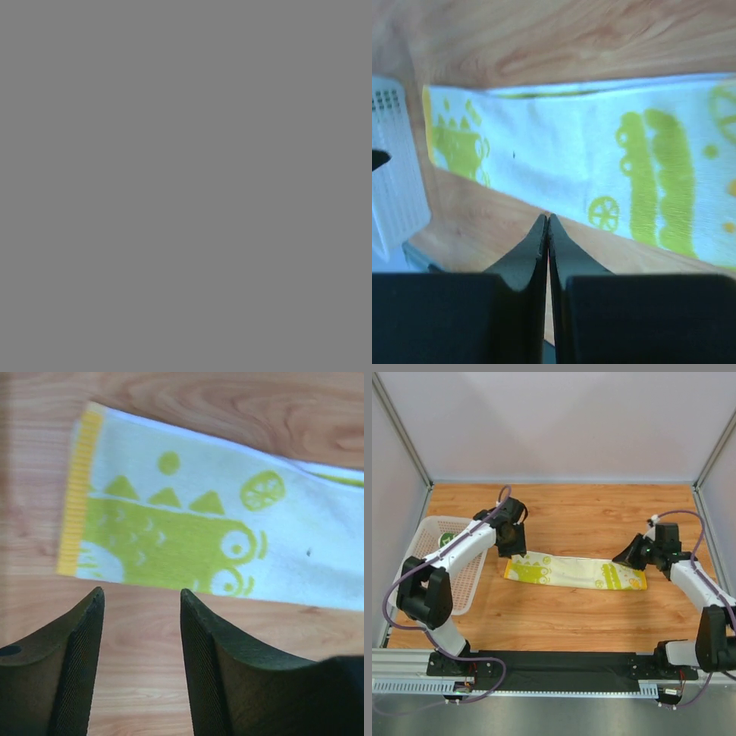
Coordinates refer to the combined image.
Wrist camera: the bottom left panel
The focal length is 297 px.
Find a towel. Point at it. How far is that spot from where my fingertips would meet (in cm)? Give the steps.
Where the fingertips would meet: at (141, 596), depth ≈ 14.9 cm
Towel: at (200, 531), depth ≈ 23.3 cm
Forward = object depth − fingertip depth = 23.3 − 14.9 = 8.4 cm
Right of the fingertips ≈ 4.6 cm
Down from the fingertips ≈ -4.0 cm
Distance = √(forward² + right² + down²) = √(8.4² + 4.6² + (-4.0)²) = 10.4 cm
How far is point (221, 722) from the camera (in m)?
0.068
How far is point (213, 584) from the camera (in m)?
0.259
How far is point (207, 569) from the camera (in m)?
0.249
